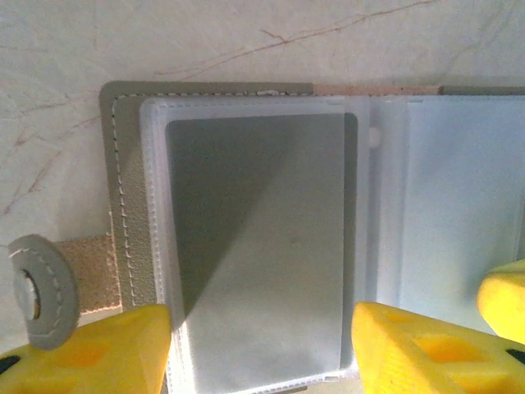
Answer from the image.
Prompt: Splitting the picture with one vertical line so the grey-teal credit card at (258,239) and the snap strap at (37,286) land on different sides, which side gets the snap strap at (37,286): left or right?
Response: left

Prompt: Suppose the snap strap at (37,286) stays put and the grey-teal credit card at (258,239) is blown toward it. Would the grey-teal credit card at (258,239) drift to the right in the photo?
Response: no

